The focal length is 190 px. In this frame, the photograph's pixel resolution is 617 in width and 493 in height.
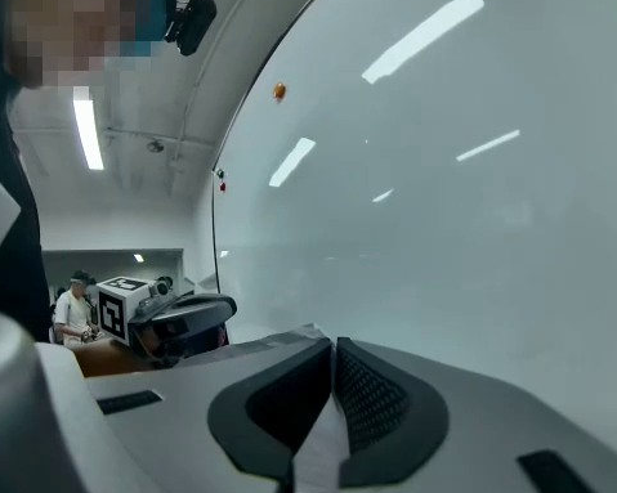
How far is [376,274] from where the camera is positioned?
0.510 feet

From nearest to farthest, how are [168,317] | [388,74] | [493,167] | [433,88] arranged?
1. [493,167]
2. [433,88]
3. [388,74]
4. [168,317]

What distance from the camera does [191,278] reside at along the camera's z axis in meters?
3.273

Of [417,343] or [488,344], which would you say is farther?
[417,343]

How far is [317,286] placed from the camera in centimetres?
22.1

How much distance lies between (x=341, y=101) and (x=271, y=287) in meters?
0.284

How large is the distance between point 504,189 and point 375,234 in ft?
0.326

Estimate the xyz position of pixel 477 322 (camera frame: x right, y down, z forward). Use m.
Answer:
(0.107, 0.050, 0.092)

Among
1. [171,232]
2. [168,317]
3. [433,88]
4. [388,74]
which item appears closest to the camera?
[433,88]

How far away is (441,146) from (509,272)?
0.094 metres

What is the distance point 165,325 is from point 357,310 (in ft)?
0.772

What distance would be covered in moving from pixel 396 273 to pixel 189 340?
27.7 cm

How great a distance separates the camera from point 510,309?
0.076 m

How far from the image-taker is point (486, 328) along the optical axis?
0.286ft

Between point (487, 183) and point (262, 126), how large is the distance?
0.378m

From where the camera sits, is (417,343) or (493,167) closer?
(493,167)

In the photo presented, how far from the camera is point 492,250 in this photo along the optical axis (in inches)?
3.35

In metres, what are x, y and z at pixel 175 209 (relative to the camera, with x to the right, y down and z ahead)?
(-2.408, -0.662, 3.223)

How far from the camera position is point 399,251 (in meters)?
0.137

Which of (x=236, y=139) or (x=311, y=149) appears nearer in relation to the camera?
(x=311, y=149)

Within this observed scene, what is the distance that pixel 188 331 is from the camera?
216mm

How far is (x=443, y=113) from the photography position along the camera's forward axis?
0.100 m

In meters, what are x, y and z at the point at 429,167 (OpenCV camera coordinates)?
(0.083, -0.056, 0.114)
